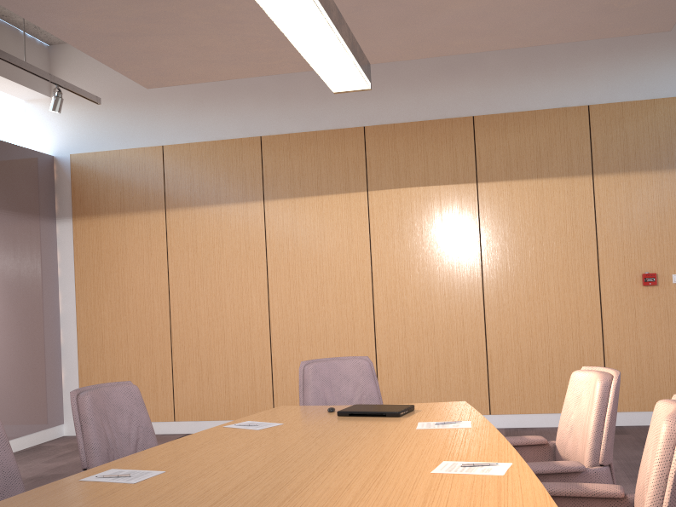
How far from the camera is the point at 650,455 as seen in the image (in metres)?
2.39

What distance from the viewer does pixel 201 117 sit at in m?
8.01

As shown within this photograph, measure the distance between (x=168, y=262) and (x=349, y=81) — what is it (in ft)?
15.4

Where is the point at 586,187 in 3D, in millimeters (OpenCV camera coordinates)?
(2354, -631, 7138)

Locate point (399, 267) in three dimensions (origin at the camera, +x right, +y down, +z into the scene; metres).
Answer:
(0.61, 0.14, 7.48)

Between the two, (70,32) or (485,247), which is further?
(485,247)

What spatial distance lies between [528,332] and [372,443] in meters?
4.60

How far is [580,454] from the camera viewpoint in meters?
3.18

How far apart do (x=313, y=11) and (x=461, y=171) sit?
4718 mm

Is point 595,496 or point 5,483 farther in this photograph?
point 5,483

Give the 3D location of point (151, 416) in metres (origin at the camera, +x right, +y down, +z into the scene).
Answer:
(-1.96, 1.72, 7.97)

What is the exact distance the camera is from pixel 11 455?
2.97 meters

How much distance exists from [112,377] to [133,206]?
183 centimetres

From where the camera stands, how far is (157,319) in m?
8.00

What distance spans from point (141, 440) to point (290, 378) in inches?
154

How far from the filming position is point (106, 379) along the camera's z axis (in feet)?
26.5

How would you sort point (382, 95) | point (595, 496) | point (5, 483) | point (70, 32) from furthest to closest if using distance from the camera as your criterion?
point (382, 95)
point (70, 32)
point (5, 483)
point (595, 496)

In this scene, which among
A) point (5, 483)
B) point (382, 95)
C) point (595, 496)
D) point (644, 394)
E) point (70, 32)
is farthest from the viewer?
point (382, 95)

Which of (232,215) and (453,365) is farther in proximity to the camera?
(232,215)

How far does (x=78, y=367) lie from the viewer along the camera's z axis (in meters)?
8.17

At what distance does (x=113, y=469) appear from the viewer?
8.79 ft

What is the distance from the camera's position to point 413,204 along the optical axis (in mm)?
7481

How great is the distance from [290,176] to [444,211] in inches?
63.7
